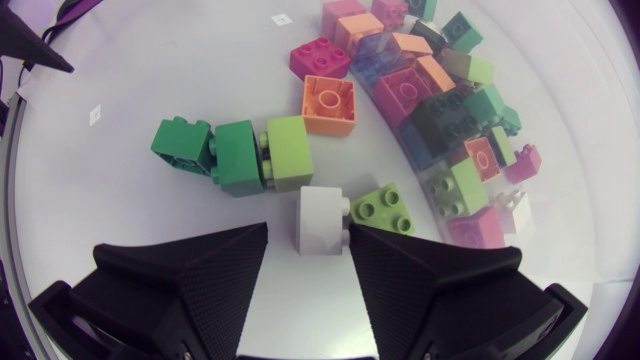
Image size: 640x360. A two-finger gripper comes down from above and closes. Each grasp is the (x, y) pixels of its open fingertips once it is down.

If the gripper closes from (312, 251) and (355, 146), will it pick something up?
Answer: No

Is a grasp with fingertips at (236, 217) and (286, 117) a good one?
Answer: Yes

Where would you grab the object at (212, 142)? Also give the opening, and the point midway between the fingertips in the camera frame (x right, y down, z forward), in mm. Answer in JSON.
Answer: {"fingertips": [[218, 233], [291, 105]], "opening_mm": 89, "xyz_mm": [-31, -3, 128]}

